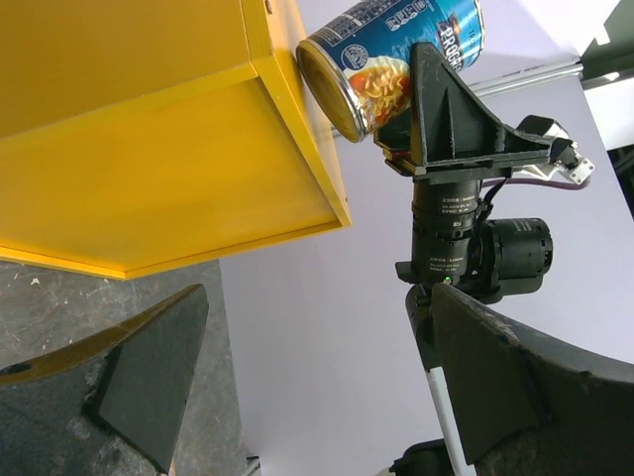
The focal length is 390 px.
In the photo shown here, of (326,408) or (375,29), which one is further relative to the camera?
(326,408)

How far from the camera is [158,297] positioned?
646 mm

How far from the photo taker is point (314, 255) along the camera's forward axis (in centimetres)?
93.2

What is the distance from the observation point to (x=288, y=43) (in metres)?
0.27

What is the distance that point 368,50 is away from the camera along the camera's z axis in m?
0.25

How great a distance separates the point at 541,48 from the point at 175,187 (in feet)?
2.86

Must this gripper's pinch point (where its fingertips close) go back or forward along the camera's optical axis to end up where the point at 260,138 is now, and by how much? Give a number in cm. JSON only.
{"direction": "forward", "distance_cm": 12.8}

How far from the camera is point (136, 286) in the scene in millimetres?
598

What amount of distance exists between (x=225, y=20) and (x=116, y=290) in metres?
0.47

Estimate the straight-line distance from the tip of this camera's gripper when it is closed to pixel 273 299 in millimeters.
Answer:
795

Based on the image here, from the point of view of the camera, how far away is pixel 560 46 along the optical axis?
0.84m

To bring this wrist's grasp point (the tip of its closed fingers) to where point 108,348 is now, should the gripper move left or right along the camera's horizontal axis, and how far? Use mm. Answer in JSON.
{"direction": "left", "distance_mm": 45}

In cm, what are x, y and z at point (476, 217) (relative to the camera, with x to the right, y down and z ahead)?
(14.1, -1.8, 35.2)

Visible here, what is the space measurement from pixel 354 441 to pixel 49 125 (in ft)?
2.75

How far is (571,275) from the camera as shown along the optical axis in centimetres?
82.3

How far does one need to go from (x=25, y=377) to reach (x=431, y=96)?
0.27 m

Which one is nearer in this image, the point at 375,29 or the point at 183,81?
the point at 183,81

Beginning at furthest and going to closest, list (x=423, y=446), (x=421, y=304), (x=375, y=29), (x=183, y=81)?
(x=423, y=446), (x=421, y=304), (x=375, y=29), (x=183, y=81)

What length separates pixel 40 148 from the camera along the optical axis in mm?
236

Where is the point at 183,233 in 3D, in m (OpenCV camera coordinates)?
(-0.161, -0.004, 0.447)

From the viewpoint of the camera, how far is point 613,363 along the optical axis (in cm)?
7.1

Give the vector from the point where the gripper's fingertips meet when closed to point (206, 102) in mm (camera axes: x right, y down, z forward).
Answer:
(-66, -98, 78)

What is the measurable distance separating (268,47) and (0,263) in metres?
0.38

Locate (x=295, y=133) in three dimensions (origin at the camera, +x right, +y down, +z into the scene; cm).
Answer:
(-1.9, -7.1, 26.5)

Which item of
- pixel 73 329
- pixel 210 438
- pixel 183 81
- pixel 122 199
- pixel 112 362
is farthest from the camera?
pixel 210 438

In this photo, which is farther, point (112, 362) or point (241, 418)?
point (241, 418)

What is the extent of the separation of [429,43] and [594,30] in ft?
2.67
